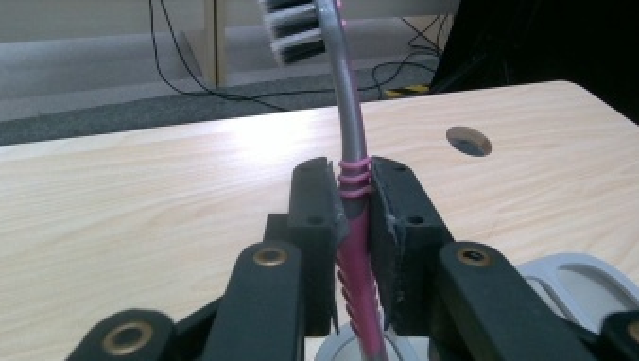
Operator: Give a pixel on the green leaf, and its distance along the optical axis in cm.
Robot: not in the image
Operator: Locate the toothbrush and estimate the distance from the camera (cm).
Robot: [354, 223], 9.9 cm
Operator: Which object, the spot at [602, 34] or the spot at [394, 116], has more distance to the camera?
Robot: spot at [602, 34]
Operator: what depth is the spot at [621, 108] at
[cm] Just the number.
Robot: 104.4
